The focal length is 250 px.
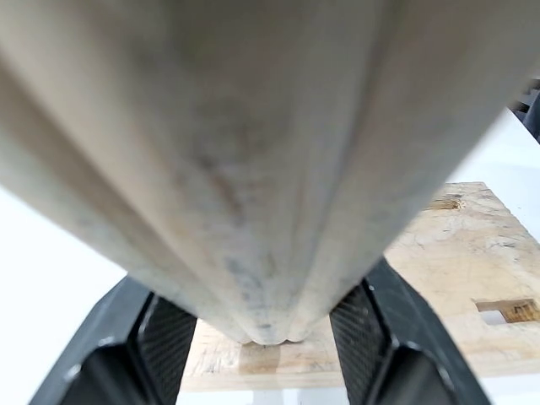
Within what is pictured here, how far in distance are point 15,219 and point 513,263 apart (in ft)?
1.231

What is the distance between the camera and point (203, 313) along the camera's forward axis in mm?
72

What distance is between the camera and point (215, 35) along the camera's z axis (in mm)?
24

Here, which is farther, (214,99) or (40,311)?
(40,311)

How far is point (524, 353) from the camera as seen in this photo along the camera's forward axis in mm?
102

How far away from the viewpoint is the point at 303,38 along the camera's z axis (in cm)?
2.5

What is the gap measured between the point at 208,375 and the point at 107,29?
11.0 cm

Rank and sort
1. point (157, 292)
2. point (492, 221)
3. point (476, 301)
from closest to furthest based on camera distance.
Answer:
point (157, 292) → point (476, 301) → point (492, 221)

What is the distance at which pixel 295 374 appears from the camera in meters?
0.099

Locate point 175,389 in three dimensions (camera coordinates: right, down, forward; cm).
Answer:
(-2.6, 4.8, 7.1)

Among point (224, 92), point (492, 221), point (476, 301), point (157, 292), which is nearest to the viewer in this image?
point (224, 92)

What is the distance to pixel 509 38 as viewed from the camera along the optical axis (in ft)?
0.084

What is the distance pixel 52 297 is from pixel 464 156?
0.789ft

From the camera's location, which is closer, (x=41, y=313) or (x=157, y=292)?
(x=157, y=292)

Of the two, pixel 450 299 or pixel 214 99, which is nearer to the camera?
pixel 214 99

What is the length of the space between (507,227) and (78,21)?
19.8 cm

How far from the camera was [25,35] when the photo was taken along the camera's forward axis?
2.4cm

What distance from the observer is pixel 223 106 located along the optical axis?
0.092ft

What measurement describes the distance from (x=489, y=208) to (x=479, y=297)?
0.074m

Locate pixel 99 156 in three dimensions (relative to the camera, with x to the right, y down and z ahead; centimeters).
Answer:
(-2.1, -0.7, 3.2)

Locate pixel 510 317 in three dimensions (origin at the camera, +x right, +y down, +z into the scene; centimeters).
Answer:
(10.5, 4.4, 11.0)

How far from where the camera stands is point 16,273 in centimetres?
19.4

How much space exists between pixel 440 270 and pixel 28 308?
0.847 ft
